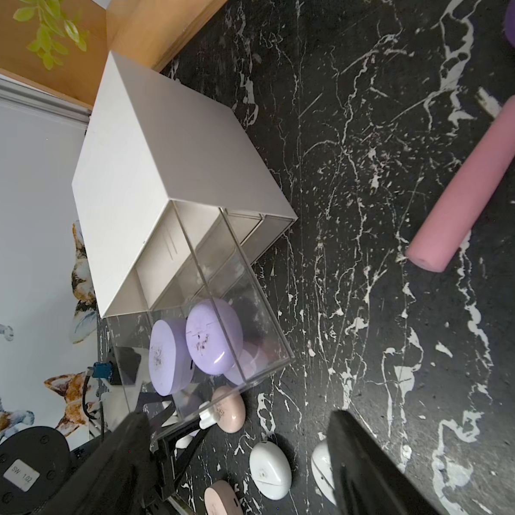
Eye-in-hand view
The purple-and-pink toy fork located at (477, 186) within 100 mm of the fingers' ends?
no
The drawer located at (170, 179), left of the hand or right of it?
I'm going with left.
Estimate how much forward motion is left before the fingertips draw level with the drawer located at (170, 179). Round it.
About 16 cm along the axis.
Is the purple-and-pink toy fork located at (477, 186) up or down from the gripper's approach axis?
It's up in the gripper's frame.
